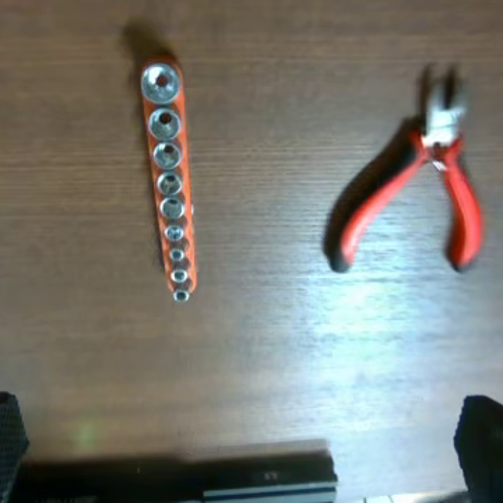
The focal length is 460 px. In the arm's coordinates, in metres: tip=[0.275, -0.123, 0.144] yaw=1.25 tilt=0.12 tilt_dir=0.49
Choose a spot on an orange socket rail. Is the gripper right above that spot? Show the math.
Orange socket rail: at (162, 92)
Going straight down, the gripper lands at: (209, 170)
Gap right in the picture: about -0.019 m
Gap up in the picture: about 0.041 m
Picture right, in the arm's axes = (cos(yaw), sin(yaw)) = (cos(1.25), sin(1.25)) = (0.315, 0.949)
Picture up, in the arm's axes = (-sin(yaw), cos(yaw)) = (-0.949, 0.315)
Move = gap right * picture right + gap up * picture up = -0.019 * (0.315, 0.949) + 0.041 * (-0.949, 0.315) = (-0.045, -0.005) m
New position = tip + move = (0.275, -0.123) + (-0.045, -0.005) = (0.230, -0.128) m
Length of the move = sqrt((-0.045)^2 + (-0.005)^2) = 0.045 m
Lined up (within 0.02 m)? 0.045 >= 0.02, so no
